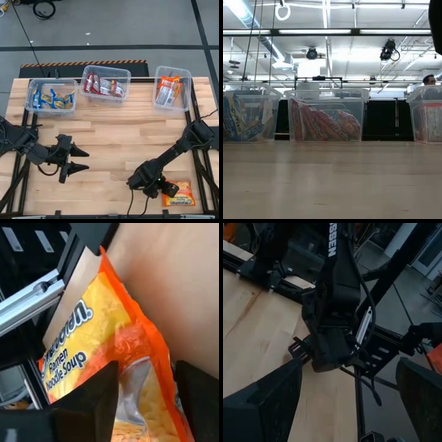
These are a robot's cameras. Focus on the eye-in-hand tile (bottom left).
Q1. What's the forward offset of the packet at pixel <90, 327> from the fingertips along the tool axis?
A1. Looks like 1.1 cm.

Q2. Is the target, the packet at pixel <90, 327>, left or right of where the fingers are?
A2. left

